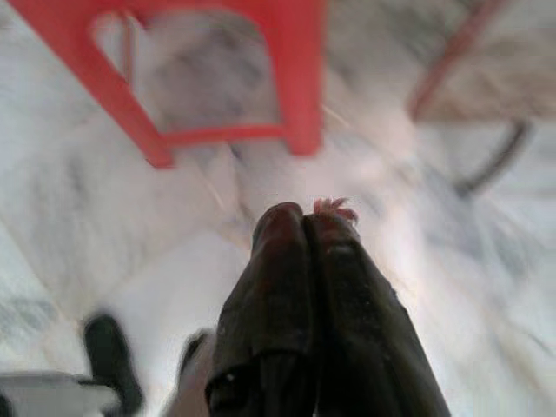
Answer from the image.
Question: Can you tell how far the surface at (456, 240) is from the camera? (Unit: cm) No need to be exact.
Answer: Approximately 65 centimetres.

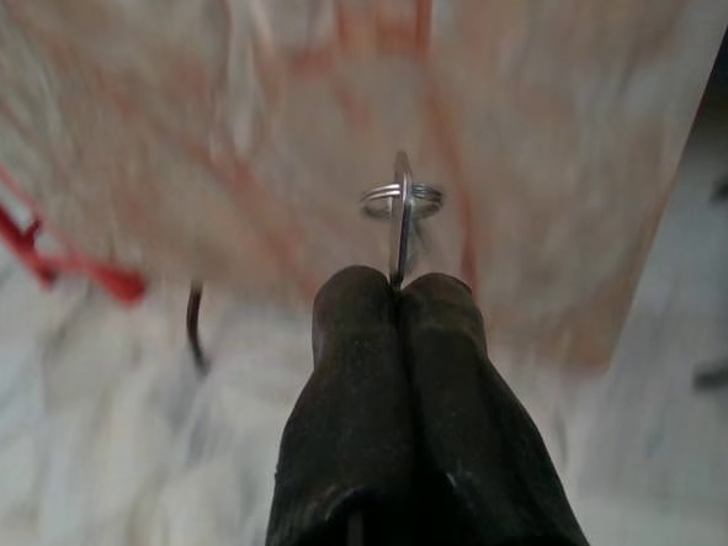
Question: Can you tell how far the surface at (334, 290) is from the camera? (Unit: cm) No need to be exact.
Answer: Approximately 9 centimetres.

